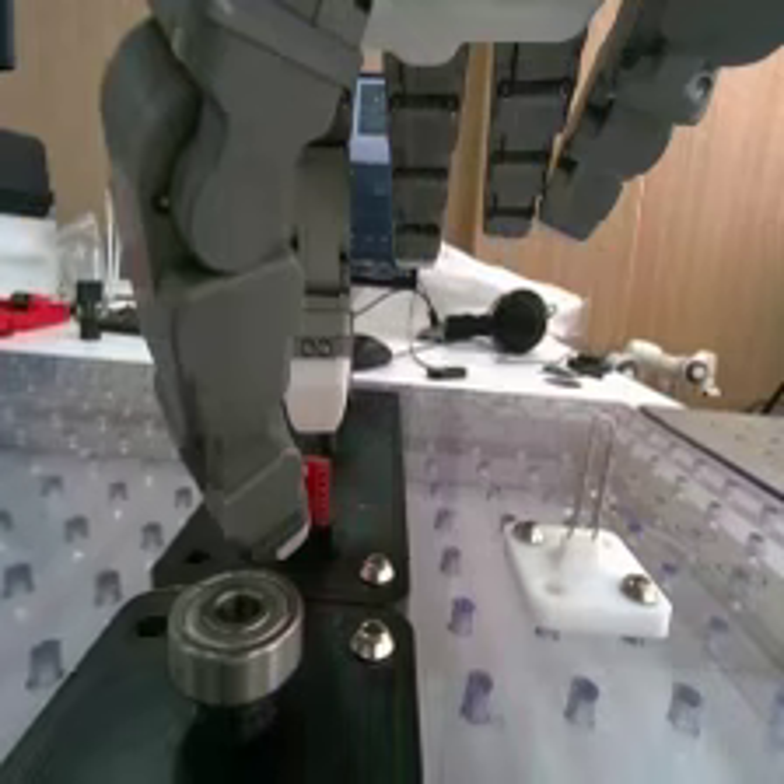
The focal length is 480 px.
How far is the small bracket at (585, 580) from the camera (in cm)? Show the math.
Physical span ≈ 3.8 cm
Edges: (515, 574), (655, 586)
Span in the image = √((655 − 515)² + (586 − 574)²) = 141 px
Distance from the camera = focal length × physical span / span in the image = 480 × 3.8 / 141 = 12.9 cm
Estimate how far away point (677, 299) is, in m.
2.661
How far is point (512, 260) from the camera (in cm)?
253.5
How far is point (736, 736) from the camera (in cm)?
10.4
